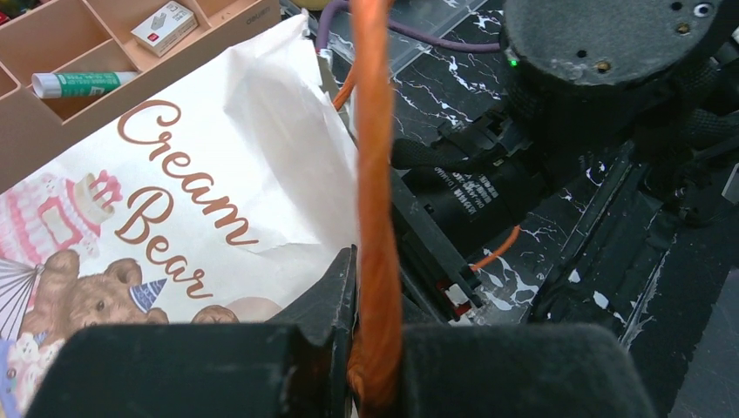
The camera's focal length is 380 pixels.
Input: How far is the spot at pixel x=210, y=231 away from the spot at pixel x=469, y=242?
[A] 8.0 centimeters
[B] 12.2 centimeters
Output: [B] 12.2 centimeters
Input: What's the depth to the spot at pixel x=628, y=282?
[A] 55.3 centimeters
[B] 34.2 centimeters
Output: [B] 34.2 centimeters
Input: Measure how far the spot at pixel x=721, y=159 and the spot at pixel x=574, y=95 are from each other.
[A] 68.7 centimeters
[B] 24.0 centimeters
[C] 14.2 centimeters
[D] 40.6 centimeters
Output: [D] 40.6 centimeters
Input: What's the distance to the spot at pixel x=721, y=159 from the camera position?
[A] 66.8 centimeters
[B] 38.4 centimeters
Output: [B] 38.4 centimeters
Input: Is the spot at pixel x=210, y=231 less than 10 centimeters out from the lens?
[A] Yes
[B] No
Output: [B] No
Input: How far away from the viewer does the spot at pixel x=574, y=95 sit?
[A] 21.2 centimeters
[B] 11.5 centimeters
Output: [B] 11.5 centimeters
